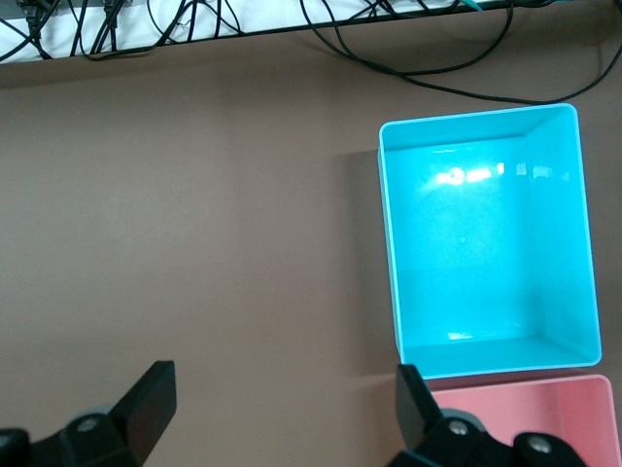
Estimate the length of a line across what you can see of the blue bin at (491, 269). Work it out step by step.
Physical size ≈ 32.0 cm
Opposite edges: (476, 113), (501, 371)
Apparent size = √((501 - 476)² + (371 - 113)²) = 259 px
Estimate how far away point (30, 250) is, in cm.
59.3
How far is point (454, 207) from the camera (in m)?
0.560
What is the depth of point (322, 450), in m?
0.563
